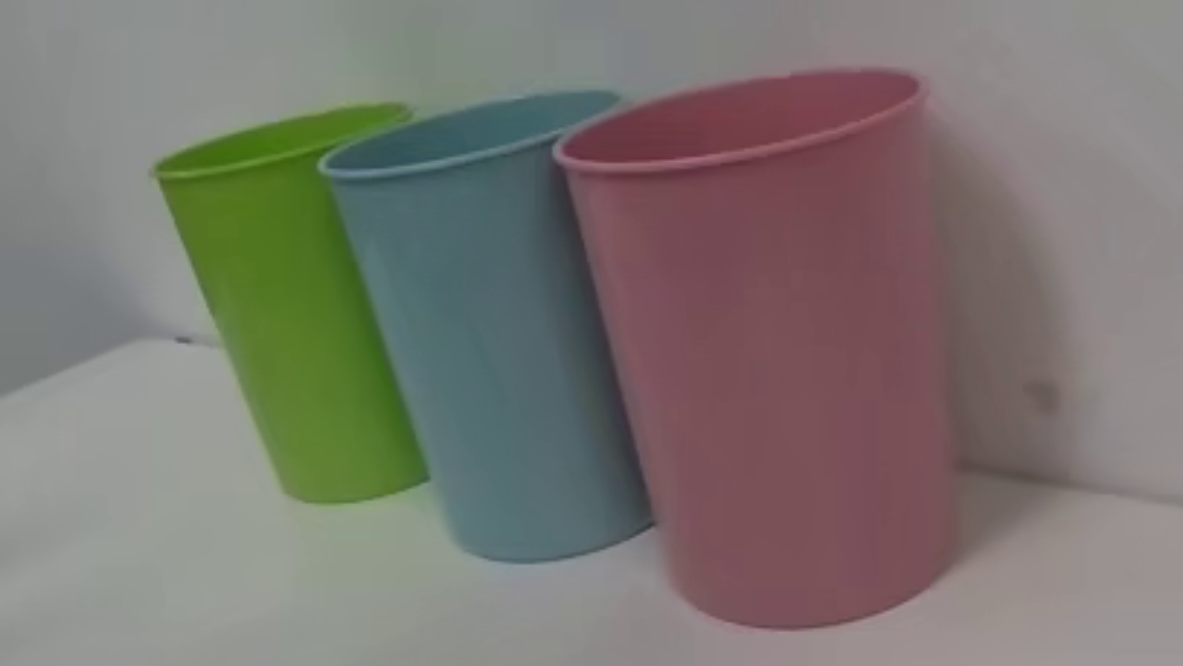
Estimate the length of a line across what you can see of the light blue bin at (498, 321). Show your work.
Physical span ≈ 26.4 cm
Edge pixels: (470, 108), (504, 563)
Span in pixels = √((504 − 470)² + (563 − 108)²) = 456 px
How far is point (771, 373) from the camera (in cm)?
46.6
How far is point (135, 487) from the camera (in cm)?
82.0
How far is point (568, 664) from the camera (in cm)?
53.2
